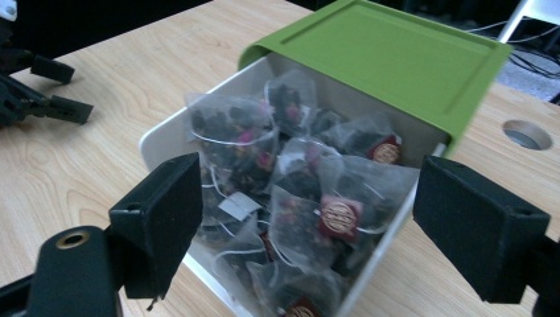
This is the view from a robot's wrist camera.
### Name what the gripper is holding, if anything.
Nothing

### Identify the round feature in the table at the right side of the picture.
It is a round hole in the wooden tabletop.

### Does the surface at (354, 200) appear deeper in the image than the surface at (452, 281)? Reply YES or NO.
NO

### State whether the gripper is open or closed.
Open

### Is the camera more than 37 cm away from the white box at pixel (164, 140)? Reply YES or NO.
NO

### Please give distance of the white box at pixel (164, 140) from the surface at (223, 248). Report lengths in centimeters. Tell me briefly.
7.4 cm

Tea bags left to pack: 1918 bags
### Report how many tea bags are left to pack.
There are 1918 tea bags left to pack.

